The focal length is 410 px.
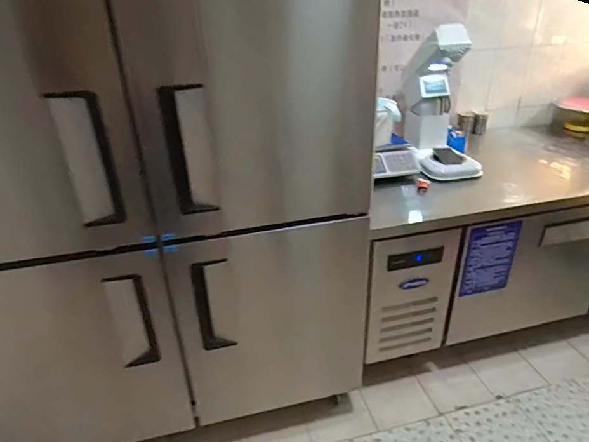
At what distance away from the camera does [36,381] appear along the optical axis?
4.158ft

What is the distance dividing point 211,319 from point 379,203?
2.938 feet

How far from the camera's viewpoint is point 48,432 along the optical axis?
1327 millimetres

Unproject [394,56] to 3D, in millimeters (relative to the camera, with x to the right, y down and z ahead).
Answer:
(449, -737, 1847)

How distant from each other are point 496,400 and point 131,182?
5.093 feet

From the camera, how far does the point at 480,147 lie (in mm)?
2085

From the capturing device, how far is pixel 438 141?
171.6cm

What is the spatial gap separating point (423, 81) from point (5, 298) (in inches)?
62.93

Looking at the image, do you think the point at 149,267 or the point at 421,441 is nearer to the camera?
the point at 149,267

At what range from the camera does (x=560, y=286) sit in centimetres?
164.2

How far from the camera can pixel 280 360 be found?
1.488 meters

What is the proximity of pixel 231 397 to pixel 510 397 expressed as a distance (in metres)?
1.080

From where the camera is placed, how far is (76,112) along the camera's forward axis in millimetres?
926

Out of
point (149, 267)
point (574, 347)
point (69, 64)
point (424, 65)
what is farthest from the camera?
point (574, 347)

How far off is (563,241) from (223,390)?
53.23 inches

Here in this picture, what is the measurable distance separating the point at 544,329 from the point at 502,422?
484 millimetres

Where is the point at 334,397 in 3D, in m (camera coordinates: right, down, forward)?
(0.152, 0.665, 1.547)

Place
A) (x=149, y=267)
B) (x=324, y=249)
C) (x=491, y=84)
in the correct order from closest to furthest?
(x=149, y=267)
(x=324, y=249)
(x=491, y=84)

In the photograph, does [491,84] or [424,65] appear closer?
[424,65]

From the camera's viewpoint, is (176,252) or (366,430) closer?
(176,252)

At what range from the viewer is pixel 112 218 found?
1002mm

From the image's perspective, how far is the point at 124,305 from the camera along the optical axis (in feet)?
3.805

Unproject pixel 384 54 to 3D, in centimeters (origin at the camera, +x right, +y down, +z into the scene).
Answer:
(40.1, -74.4, 183.6)
